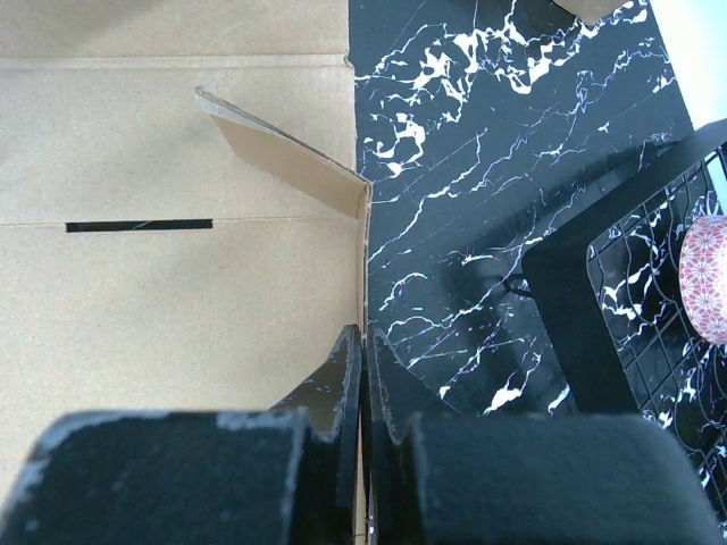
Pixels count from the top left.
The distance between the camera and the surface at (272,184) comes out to 8.0 inches.
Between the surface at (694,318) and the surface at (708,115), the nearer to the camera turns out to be the surface at (694,318).
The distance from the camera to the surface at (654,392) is 15.3 inches.
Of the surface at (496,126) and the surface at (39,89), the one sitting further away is the surface at (496,126).
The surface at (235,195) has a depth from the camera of 7.9 inches.
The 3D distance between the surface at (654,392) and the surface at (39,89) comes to 18.8 inches.
